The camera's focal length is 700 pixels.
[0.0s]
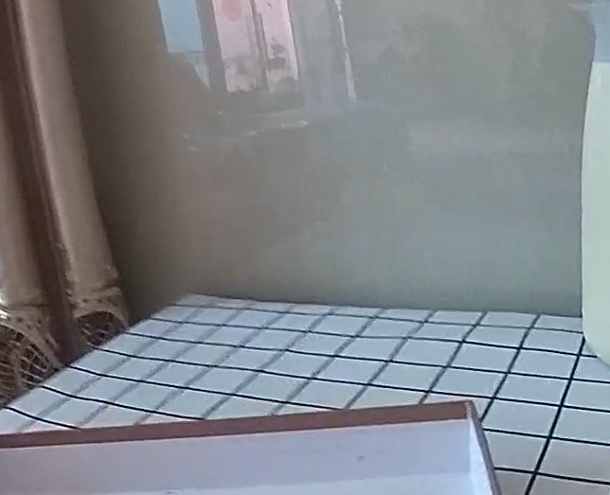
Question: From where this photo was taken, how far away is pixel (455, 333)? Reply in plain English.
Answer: Pixel (455, 333) is at a depth of 22.4 inches.

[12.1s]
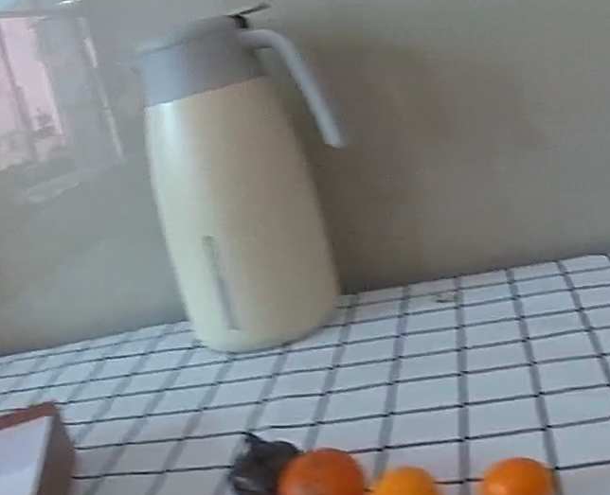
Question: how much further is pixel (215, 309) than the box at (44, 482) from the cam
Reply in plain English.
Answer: Measured from the camera, pixel (215, 309) sits behind the box at (44, 482) by 8.0 inches.

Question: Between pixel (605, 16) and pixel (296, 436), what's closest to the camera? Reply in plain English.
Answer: Of pixel (605, 16) and pixel (296, 436), the one in front from the camera's view is pixel (296, 436).

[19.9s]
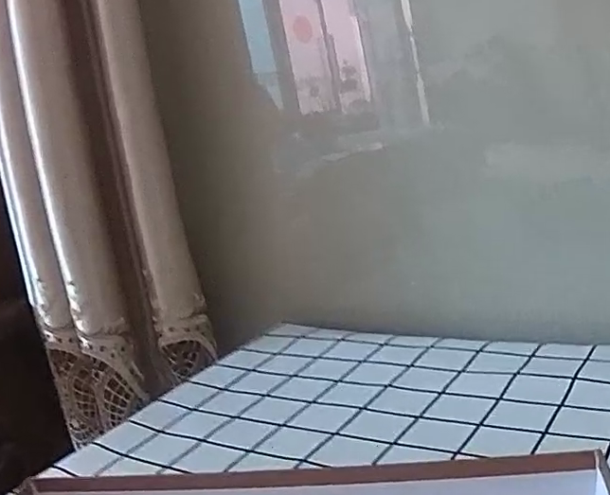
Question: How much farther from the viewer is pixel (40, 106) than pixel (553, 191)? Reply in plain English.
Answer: In this image, pixel (40, 106) is behind pixel (553, 191) by roughly 4.7 inches.

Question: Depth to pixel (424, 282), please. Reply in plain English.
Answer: The camera sees pixel (424, 282) at a depth of 25.7 inches.

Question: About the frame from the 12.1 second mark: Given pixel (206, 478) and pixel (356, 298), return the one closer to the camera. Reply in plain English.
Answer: Depth-wise, of pixel (206, 478) and pixel (356, 298), the nearer is pixel (206, 478).

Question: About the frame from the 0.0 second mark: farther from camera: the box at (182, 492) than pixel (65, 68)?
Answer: Nope

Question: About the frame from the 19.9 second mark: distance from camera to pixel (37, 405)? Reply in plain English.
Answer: Pixel (37, 405) has a depth from the camera of 32.4 inches.

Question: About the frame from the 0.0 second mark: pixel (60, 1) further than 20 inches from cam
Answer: Yep

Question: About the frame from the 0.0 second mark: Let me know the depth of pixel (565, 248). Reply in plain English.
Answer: The camera sees pixel (565, 248) at a depth of 22.6 inches.

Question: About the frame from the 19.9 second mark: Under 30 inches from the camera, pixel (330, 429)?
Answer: Yep

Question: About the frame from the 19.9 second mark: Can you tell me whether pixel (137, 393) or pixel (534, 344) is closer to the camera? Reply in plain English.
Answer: Comparing how far pixel (137, 393) and pixel (534, 344) are from the camera, the nearer is pixel (534, 344).

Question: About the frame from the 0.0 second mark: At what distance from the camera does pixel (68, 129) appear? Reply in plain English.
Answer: Judging by eye, pixel (68, 129) is 28.8 inches from the camera.

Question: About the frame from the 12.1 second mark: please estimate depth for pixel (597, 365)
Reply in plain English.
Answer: The distance between the lens and pixel (597, 365) is 16.7 inches.

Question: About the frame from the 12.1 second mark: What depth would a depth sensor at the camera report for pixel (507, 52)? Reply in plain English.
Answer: From where the picture was taken, pixel (507, 52) is about 23.4 inches away.

